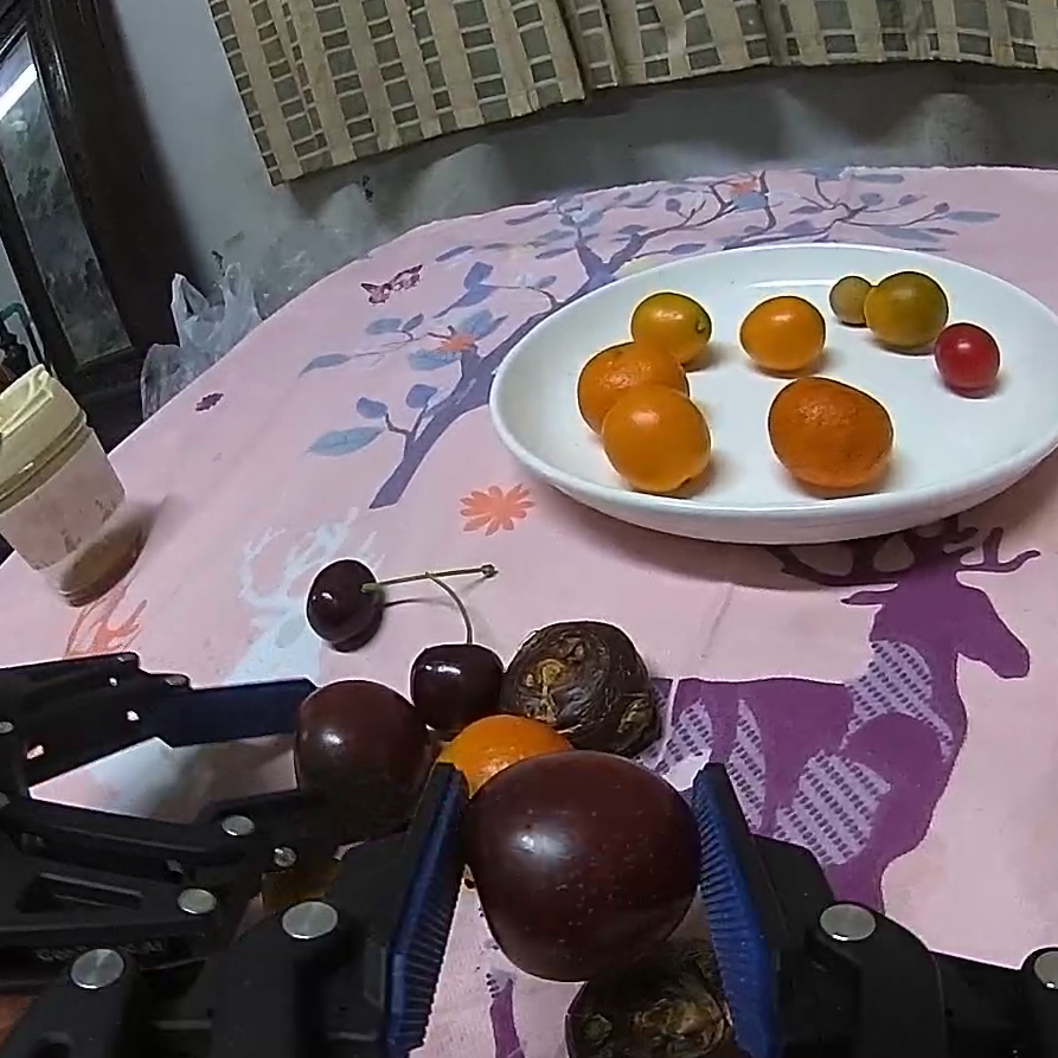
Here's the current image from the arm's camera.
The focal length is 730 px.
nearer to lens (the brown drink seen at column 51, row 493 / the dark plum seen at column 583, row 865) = the dark plum
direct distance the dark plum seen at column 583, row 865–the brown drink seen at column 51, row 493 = 351 millimetres
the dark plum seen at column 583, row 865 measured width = 37 millimetres
